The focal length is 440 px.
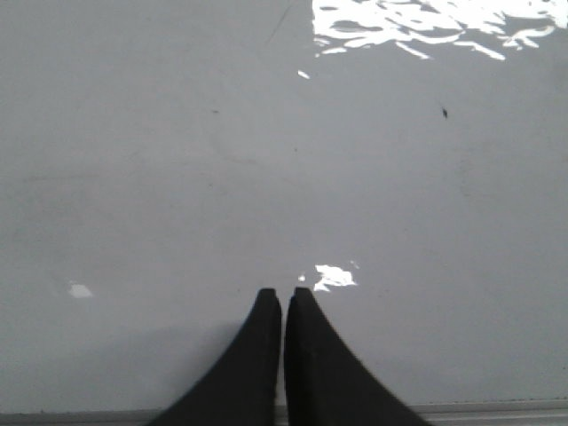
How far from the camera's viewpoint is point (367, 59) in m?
0.158

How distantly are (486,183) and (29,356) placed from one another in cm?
16.7

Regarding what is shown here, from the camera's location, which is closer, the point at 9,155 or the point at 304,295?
the point at 304,295

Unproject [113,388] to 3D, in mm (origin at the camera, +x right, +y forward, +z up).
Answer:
(-58, 149, -65)

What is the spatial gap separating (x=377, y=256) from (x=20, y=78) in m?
0.143

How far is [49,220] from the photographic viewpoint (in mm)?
154

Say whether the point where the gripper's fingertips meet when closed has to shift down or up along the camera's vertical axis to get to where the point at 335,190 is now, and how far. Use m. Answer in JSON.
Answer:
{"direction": "up", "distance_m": 0.035}

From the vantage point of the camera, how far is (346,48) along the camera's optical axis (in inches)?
6.24

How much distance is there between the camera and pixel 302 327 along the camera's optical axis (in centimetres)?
9.1

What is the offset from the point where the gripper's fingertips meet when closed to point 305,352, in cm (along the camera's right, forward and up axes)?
(0.4, -3.4, 0.4)

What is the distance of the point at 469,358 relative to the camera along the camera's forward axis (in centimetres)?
14.8

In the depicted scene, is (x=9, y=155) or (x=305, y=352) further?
(x=9, y=155)

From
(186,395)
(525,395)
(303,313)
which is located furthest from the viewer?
(525,395)

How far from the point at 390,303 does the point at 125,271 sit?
9.2 centimetres

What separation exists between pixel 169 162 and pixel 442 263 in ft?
0.332

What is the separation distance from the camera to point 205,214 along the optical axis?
0.506 ft

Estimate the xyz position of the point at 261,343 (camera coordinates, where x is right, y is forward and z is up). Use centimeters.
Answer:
(-0.4, 8.4, -2.8)

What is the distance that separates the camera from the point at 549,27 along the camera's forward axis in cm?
15.7

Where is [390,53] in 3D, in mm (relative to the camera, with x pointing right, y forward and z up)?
(38, 157, 51)

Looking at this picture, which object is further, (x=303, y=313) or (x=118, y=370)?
(x=118, y=370)

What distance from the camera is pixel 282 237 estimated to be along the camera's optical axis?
153 millimetres

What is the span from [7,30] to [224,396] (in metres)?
0.161

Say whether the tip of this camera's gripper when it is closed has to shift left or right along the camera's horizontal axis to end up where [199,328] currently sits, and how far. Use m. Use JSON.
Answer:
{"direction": "left", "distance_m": 0.029}

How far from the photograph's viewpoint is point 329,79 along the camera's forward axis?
0.516ft

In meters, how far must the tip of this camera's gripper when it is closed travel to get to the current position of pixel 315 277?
0.037

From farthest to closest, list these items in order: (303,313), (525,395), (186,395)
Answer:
(525,395)
(303,313)
(186,395)

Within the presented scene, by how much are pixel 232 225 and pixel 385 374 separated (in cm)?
7.1
